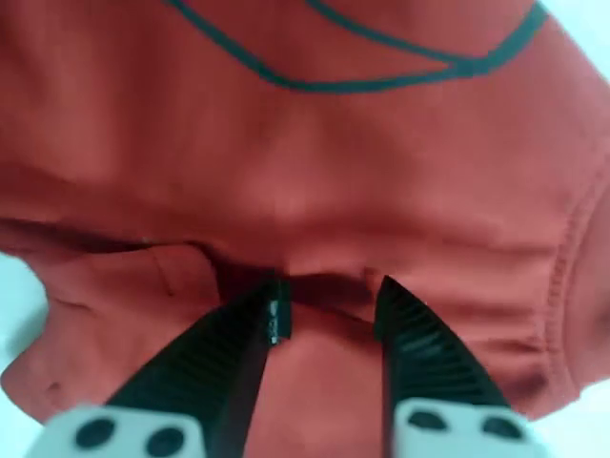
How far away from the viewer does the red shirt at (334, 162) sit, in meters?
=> 0.121 m or so.
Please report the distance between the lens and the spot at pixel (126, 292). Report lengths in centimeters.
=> Roughly 13.1 cm.
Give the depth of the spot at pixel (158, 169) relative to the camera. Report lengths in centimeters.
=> About 12.1 cm from the camera.
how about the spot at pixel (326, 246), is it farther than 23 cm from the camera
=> no
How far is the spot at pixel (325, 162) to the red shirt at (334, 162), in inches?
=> Roughly 0.1 in in a straight line.
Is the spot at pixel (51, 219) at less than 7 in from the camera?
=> yes
